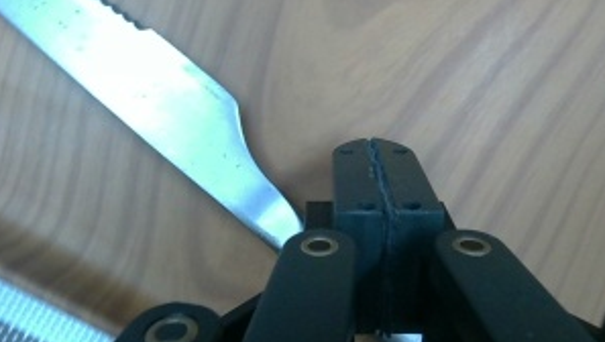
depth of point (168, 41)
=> About 11.1 centimeters.
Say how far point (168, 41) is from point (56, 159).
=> About 3.8 centimeters.
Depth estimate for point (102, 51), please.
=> About 11.0 centimeters.
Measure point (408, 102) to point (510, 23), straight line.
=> About 3.5 centimeters.
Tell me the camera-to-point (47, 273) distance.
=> About 10.2 centimeters.
